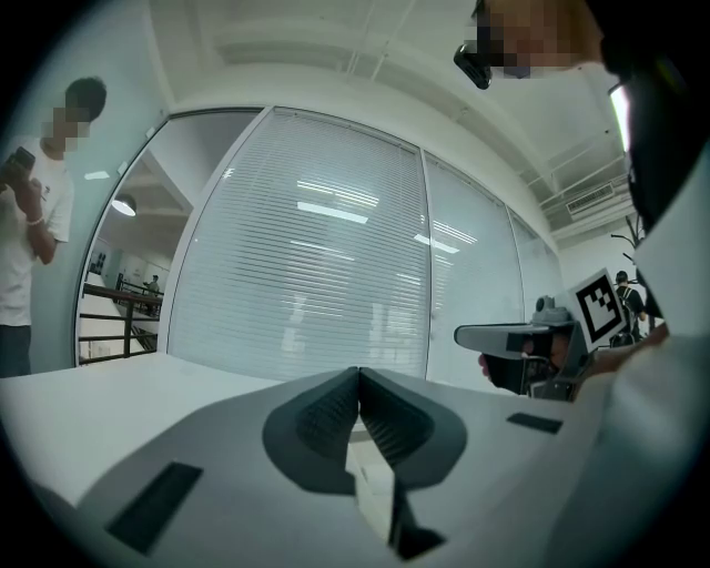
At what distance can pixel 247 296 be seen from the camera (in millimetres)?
531

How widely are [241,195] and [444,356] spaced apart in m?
1.144

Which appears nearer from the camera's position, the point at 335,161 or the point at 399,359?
the point at 399,359

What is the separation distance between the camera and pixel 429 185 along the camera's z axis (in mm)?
887

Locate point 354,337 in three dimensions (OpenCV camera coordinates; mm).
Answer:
(-5, 201, 604)

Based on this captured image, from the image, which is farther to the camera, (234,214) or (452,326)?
(452,326)

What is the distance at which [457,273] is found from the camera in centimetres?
80.0

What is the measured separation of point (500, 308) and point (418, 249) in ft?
2.317

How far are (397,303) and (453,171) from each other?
1.109 metres

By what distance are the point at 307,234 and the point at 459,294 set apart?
77.6cm

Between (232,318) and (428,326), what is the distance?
777 mm

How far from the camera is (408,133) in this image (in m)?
0.945

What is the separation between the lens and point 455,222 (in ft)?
2.890

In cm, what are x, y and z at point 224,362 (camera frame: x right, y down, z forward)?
(-45.6, 27.3, 46.3)

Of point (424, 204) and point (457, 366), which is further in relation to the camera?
point (424, 204)

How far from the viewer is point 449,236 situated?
2.749ft

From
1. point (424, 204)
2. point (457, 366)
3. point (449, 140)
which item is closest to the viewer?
point (457, 366)

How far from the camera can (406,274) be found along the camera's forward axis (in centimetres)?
71.5

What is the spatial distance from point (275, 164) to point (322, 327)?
2.527ft

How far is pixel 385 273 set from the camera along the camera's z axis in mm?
689

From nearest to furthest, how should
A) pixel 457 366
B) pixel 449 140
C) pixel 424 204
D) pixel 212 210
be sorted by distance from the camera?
pixel 212 210
pixel 457 366
pixel 424 204
pixel 449 140

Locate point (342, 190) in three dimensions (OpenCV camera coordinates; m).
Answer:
(-0.063, -0.434, 0.714)

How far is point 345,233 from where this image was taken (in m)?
0.676
